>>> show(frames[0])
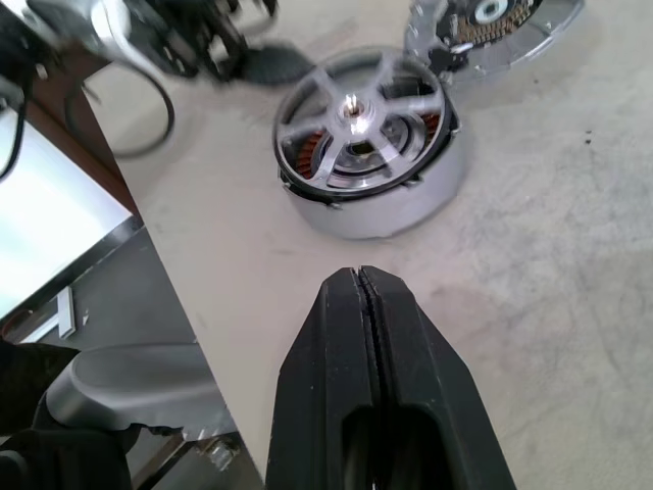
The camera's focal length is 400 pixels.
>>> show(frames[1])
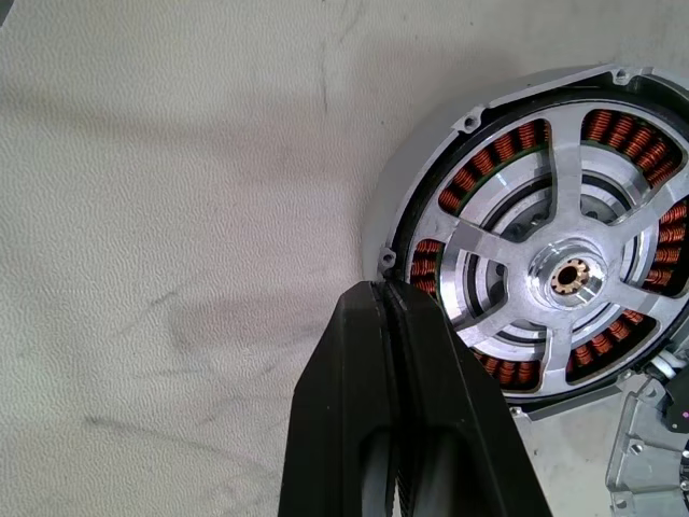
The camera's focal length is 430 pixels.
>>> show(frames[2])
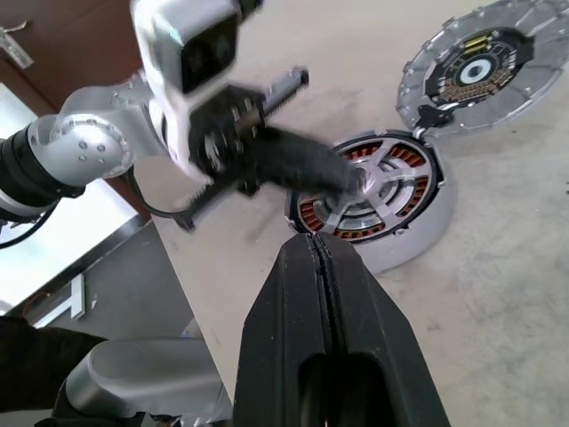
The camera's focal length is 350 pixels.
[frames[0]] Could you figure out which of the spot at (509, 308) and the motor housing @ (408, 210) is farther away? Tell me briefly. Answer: The more distant is the motor housing @ (408, 210).
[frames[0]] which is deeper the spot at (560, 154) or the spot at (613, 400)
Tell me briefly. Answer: The spot at (560, 154) is farther.
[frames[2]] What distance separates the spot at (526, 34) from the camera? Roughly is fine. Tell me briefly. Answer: Its depth is about 19 cm.
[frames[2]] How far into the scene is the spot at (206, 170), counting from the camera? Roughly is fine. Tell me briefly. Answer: Approximately 19 cm.
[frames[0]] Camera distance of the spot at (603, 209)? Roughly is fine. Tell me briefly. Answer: Looks like 15 cm.
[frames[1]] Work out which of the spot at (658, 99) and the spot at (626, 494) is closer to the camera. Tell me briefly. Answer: That's the spot at (658, 99).
